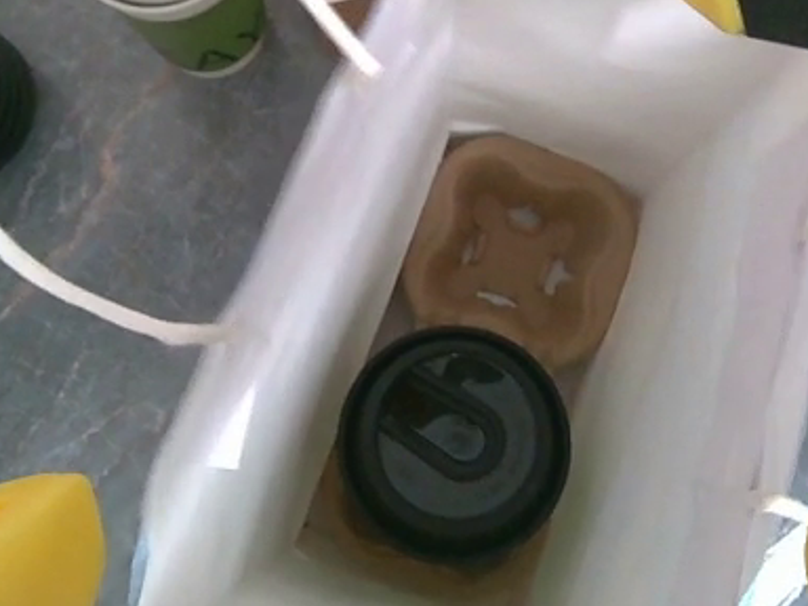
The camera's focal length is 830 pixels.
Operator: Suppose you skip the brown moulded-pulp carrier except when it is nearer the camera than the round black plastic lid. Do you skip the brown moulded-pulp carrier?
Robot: Yes.
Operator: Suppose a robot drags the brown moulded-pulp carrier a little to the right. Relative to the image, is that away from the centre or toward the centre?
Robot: Away from the centre.
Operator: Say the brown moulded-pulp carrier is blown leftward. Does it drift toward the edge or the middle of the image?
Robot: The middle.
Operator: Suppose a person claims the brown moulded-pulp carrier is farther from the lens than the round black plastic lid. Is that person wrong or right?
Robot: Right.
